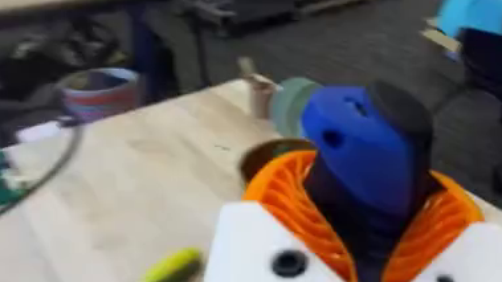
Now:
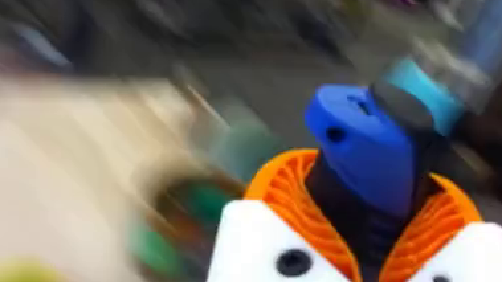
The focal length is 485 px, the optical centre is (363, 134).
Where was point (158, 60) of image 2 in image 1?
[226, 53]
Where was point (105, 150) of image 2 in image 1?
[194, 142]
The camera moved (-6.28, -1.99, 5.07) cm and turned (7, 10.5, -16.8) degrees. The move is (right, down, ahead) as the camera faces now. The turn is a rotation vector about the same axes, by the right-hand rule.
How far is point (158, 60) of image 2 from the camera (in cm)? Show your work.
In image 1: (226, 53)
Lens distortion: small
Without the rotation = (226, 53) rotated by (-7, -10.5, 16.8) degrees = (151, 58)
Parallax in x = 151 - 158 = -7 px, too small to triangulate
Estimated depth ≈ 349.0 cm
